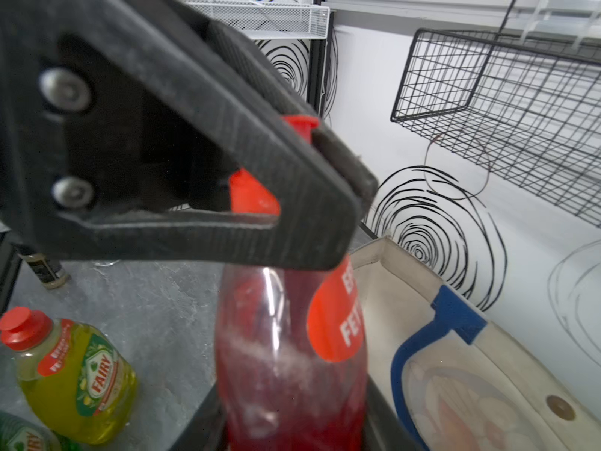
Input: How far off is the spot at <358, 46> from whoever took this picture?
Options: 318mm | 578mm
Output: 578mm
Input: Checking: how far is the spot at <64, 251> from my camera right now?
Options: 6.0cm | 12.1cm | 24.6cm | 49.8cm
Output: 6.0cm
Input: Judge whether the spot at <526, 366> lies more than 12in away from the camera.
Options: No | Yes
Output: No
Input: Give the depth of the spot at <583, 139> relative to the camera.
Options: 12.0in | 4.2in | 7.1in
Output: 12.0in
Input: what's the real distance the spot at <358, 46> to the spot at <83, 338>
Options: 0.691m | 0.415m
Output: 0.691m
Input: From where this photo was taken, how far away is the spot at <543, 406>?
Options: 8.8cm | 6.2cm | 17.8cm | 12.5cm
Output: 17.8cm
